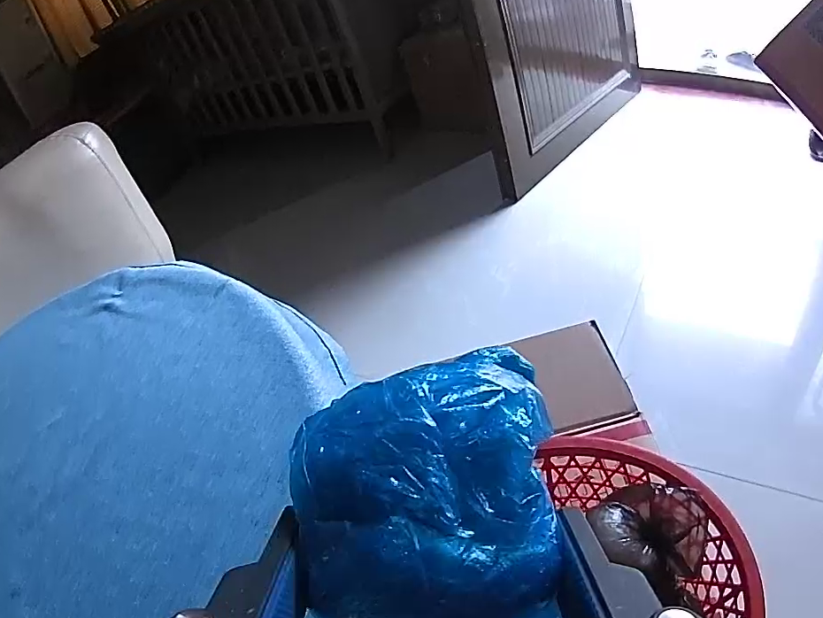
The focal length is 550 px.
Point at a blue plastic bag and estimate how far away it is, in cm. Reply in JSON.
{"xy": [429, 545], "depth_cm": 10.3}
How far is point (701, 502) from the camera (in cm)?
30.9
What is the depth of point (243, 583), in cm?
9.1
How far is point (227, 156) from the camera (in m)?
2.457
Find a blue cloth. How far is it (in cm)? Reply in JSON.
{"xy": [105, 458], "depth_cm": 42.8}
